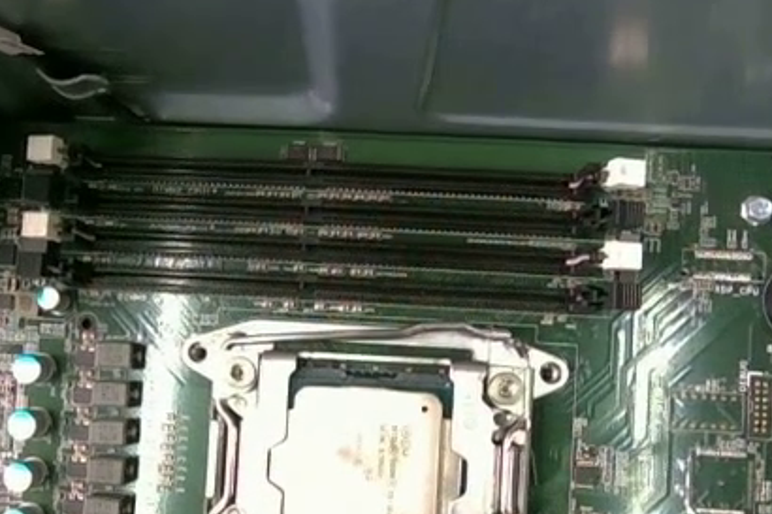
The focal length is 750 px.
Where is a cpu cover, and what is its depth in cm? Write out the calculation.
Position in the image: (251, 473)
Edges: (210, 462), (528, 476)
Apparent size = sqrt((528 - 210)**2 + (476 - 462)**2) = 318 px
Actual size ~ 8.3 cm
Depth = focal length * actual size / apparent size = 750 * 8.3 / 318 = 19.6 cm
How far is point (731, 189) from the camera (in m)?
0.197
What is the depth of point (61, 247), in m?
0.197
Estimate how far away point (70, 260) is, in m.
0.195
